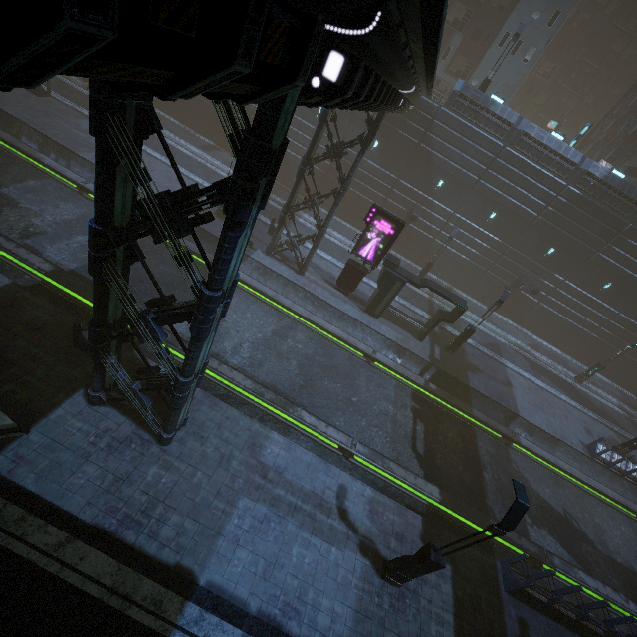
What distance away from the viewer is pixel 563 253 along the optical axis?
28.4 metres

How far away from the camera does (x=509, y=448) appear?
64.7 ft

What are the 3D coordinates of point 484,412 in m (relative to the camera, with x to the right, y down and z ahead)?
(10.78, 6.12, 20.72)

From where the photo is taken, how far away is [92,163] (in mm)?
20062

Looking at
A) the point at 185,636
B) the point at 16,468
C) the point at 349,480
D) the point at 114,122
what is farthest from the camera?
the point at 349,480

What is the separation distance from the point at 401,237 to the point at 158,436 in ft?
91.6

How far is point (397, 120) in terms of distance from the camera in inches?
1047

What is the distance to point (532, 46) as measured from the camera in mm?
32125

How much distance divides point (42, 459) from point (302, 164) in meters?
16.6

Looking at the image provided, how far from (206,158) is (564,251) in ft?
108

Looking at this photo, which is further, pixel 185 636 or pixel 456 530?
pixel 456 530

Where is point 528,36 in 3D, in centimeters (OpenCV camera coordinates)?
(2094, -2820, 3183)

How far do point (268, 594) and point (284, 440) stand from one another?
4555 mm

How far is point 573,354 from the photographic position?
32.9m

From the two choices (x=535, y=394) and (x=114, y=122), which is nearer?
(x=114, y=122)

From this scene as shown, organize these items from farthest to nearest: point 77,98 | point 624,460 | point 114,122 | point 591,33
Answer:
1. point 591,33
2. point 77,98
3. point 624,460
4. point 114,122

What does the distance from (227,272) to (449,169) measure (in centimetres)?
2741

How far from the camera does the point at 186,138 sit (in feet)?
97.2

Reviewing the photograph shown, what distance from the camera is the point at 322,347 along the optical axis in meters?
18.8

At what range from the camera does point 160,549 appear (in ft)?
27.8

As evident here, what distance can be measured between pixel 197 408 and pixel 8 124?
23.0 m

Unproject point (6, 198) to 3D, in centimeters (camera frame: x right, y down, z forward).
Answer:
(-1600, -615, 1633)

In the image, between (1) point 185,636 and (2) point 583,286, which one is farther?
(2) point 583,286
